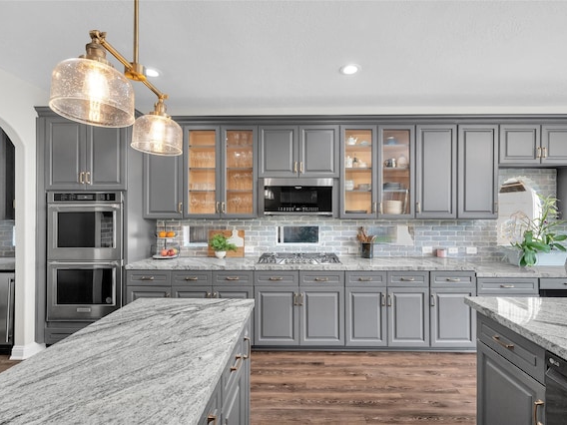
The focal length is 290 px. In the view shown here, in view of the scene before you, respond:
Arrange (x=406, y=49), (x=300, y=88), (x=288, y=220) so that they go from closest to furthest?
(x=406, y=49), (x=300, y=88), (x=288, y=220)

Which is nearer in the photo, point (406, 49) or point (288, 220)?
point (406, 49)

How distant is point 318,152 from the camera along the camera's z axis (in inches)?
126

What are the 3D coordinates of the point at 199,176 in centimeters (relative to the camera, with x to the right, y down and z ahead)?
(-97, -42, 334)

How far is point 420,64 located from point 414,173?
1171 mm

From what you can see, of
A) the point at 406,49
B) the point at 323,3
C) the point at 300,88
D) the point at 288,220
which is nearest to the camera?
the point at 323,3

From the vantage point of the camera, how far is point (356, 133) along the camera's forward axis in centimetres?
324

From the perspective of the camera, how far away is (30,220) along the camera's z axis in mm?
2888

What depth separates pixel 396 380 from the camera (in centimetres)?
242

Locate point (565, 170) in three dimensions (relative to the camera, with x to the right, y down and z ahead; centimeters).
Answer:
(326, -49, 321)

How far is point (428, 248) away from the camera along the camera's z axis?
11.2 feet

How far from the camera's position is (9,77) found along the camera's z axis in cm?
270

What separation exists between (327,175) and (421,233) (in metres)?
1.39

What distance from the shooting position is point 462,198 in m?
3.10

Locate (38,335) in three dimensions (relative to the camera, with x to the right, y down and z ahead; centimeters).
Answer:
(-245, 124, 296)

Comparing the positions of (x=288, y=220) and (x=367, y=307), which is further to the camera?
(x=288, y=220)

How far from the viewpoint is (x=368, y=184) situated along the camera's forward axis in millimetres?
3245

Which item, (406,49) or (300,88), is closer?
(406,49)

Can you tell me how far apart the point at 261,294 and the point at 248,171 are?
1385mm

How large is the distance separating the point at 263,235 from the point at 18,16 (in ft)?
8.78

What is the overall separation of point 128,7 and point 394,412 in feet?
10.5

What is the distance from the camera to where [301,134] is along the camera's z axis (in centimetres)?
318

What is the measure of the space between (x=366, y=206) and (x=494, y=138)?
5.09 feet
